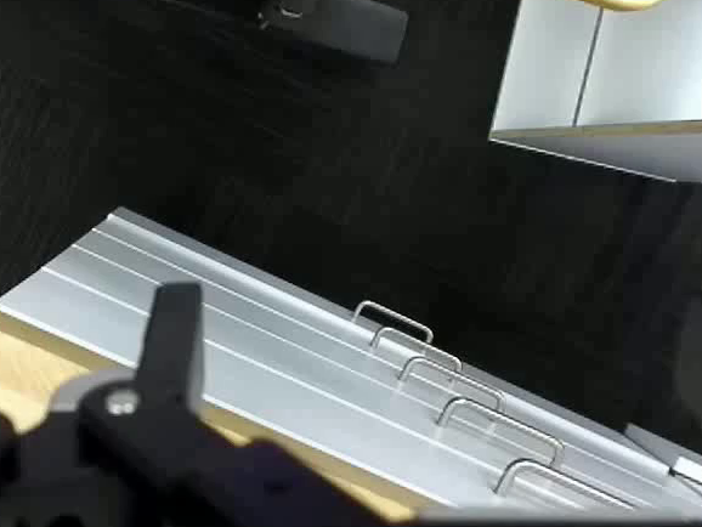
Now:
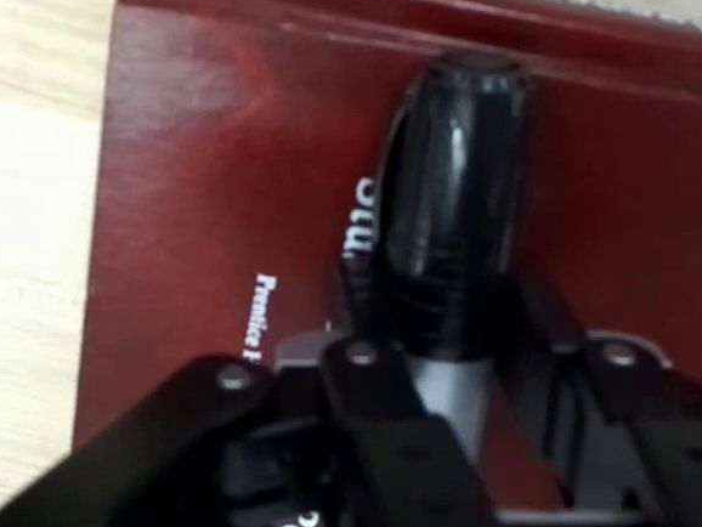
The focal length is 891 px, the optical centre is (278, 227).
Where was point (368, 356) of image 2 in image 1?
on the gripper
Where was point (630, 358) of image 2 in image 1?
on the gripper
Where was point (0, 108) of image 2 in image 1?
out of view
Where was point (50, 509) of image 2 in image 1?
on the gripper
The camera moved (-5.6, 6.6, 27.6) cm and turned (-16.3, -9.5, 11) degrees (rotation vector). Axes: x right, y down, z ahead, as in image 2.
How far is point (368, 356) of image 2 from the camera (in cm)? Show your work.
In image 1: it moves with the camera, so can't triangulate
Estimated depth ≈ 12.7 cm
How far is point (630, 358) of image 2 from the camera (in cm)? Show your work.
In image 1: it moves with the camera, so can't triangulate
Estimated depth ≈ 12.7 cm
